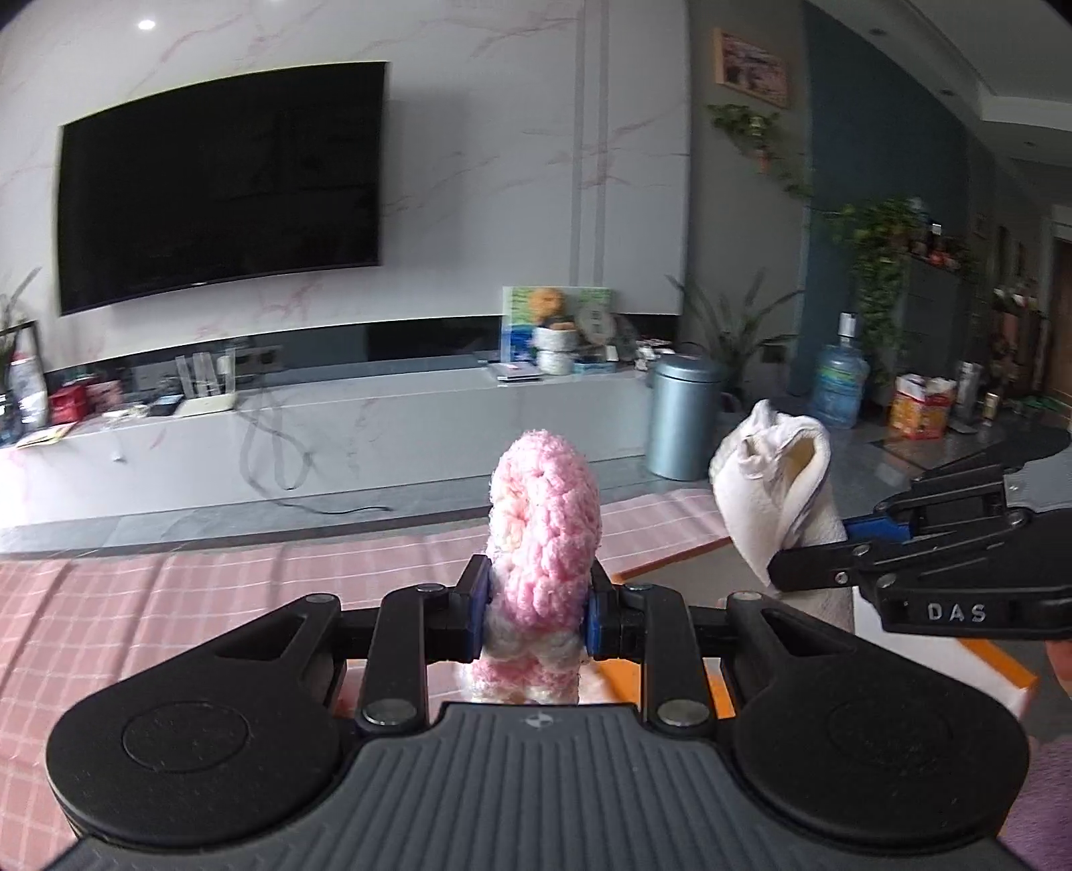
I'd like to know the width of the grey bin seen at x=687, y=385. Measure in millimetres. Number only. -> 220
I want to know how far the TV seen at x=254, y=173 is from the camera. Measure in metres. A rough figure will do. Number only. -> 1.17
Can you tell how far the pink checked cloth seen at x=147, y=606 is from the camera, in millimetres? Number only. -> 396
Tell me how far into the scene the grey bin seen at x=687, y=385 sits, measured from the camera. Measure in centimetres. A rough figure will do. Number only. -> 154
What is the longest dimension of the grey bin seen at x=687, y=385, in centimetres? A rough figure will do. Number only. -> 42
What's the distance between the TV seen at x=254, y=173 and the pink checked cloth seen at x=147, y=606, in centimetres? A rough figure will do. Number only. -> 135
